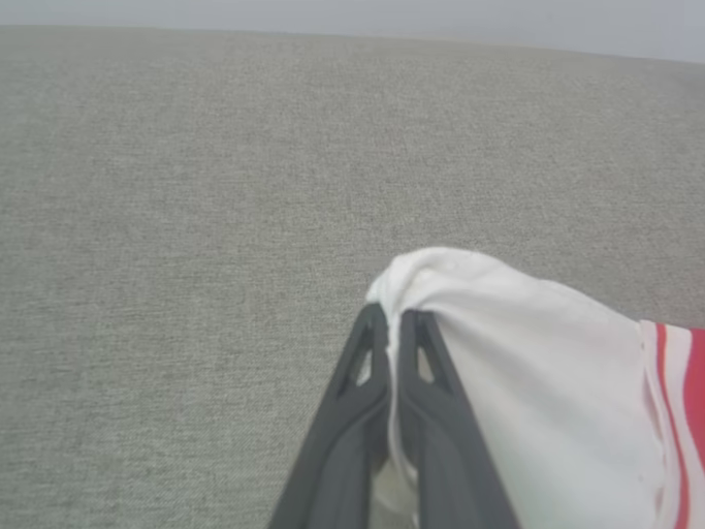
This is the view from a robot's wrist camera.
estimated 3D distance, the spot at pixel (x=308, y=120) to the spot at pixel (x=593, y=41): 19.7 inches
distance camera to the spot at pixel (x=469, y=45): 16.7 inches
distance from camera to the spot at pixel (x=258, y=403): 7.5 inches
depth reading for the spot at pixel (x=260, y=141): 11.7 inches
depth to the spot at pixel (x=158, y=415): 7.3 inches
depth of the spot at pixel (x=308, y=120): 12.4 inches
